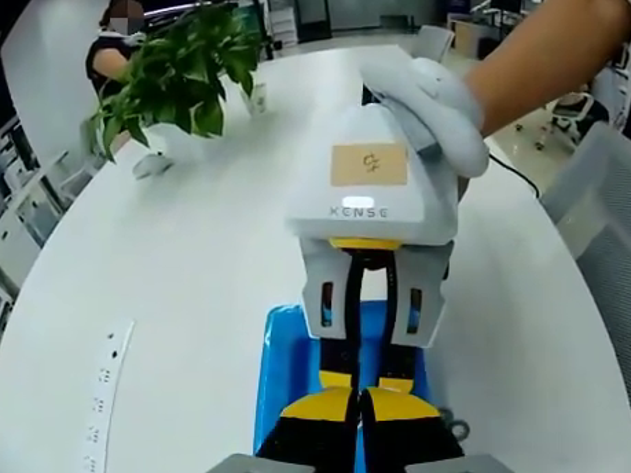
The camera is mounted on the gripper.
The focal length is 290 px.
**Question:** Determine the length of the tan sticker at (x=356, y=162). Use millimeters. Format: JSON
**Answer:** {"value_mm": 25}

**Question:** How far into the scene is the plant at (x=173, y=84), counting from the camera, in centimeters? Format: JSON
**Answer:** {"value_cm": 36.1}

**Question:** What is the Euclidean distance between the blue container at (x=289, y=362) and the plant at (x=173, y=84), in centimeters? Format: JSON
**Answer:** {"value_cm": 48.3}

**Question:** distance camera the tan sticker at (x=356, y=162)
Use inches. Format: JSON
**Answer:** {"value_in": 3.6}

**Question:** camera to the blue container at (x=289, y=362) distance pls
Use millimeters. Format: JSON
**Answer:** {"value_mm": 244}

